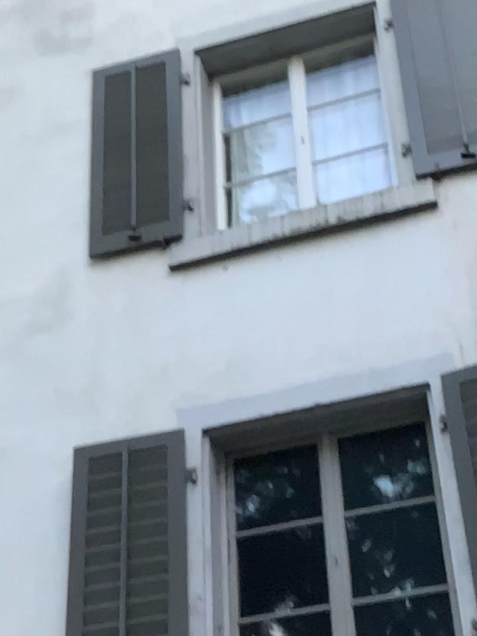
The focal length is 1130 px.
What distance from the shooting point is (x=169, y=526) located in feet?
16.2

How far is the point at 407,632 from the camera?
4.62 meters

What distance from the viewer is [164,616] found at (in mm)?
4749

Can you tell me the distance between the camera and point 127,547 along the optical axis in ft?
16.3
